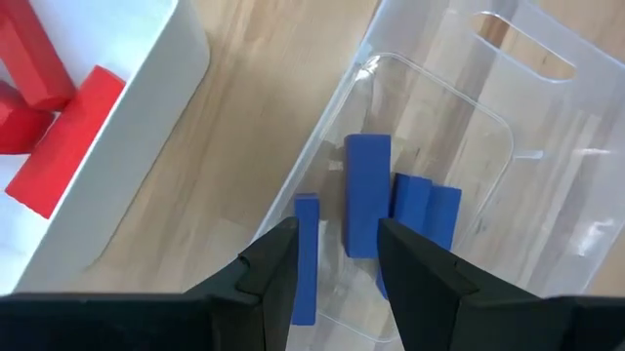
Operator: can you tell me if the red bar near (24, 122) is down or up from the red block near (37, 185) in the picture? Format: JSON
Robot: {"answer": "up"}
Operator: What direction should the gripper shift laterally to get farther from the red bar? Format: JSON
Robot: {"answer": "right"}
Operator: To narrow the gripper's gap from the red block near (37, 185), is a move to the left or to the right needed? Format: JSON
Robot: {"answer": "left"}
